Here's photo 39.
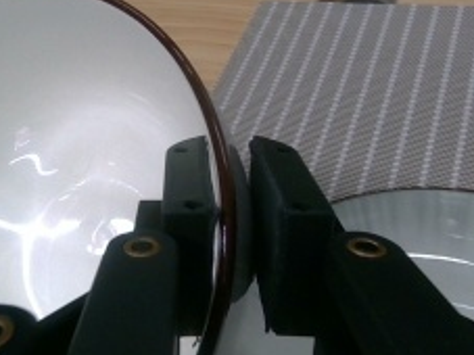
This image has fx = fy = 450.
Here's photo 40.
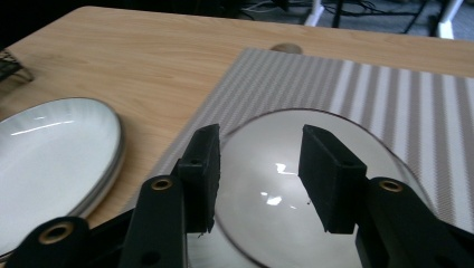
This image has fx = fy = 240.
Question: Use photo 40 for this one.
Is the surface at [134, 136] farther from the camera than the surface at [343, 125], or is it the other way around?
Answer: The surface at [134, 136]

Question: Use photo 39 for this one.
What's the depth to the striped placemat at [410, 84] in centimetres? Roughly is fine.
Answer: ~26 centimetres

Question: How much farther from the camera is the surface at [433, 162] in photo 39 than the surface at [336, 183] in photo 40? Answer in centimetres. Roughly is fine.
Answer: 15 centimetres

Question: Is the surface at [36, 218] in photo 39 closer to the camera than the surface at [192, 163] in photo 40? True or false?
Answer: False

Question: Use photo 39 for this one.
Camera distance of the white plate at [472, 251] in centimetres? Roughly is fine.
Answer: ~18 centimetres

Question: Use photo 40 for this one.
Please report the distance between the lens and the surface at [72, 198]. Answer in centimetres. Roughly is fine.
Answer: ~23 centimetres

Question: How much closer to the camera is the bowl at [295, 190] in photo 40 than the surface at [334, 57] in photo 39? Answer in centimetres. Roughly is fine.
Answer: 9 centimetres

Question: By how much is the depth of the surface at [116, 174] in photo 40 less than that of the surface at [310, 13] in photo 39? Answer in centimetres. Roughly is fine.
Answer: 8 centimetres

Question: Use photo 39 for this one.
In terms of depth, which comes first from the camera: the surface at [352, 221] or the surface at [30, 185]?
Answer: The surface at [30, 185]

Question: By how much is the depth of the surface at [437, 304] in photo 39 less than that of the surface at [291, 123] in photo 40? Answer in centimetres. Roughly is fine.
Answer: 12 centimetres

